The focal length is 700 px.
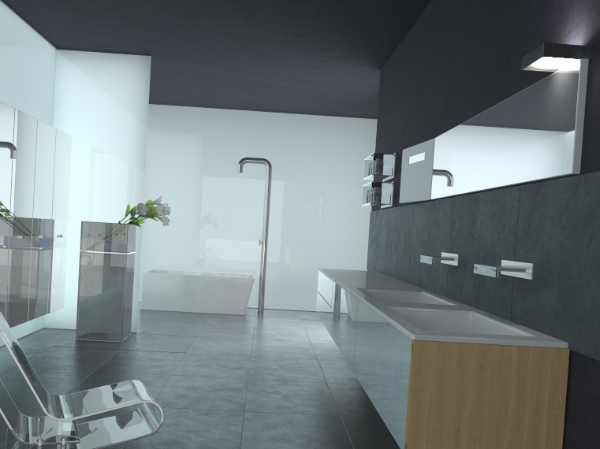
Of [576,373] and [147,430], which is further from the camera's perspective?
[147,430]

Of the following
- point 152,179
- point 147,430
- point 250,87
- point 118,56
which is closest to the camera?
point 147,430

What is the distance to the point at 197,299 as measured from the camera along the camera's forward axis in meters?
12.2

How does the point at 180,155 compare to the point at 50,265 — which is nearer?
the point at 50,265

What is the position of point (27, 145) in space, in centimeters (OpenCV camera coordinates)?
(-286, -83, 736)

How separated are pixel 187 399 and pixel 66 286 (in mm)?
4116

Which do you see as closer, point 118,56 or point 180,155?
point 118,56

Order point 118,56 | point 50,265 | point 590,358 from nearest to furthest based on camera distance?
point 590,358 → point 50,265 → point 118,56

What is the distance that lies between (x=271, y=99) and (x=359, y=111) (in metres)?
1.72

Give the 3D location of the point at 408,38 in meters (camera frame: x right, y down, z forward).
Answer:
(1.19, -2.03, 7.76)

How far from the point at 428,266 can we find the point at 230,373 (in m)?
2.49

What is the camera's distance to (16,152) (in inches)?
277

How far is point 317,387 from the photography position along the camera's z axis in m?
6.84

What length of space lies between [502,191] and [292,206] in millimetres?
9275

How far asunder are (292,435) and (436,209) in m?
2.21

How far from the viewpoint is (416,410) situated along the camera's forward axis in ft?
10.4

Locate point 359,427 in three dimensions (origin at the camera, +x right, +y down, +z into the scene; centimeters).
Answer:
(47, 161, 548)

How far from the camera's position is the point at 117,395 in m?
4.78

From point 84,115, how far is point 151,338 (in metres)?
3.14

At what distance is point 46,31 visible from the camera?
28.3 ft

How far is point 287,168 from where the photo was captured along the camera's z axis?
1344 centimetres

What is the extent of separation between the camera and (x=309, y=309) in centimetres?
1344

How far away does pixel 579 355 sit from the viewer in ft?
10.3
